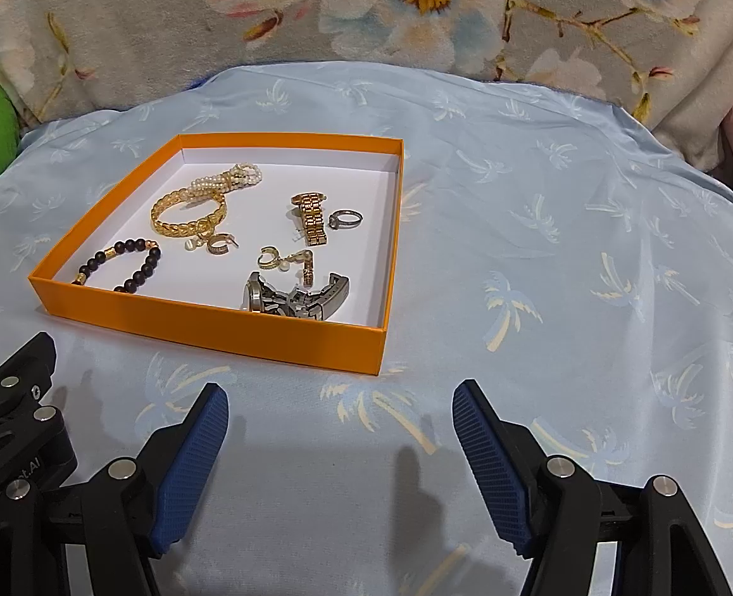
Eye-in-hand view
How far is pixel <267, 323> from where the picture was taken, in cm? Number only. 16.0
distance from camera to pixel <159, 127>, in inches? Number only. 14.5
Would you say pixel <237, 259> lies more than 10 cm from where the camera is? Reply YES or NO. YES
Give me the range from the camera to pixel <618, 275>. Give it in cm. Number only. 22.8
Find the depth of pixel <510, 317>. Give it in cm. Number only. 20.7
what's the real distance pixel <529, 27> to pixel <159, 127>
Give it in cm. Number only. 45.9
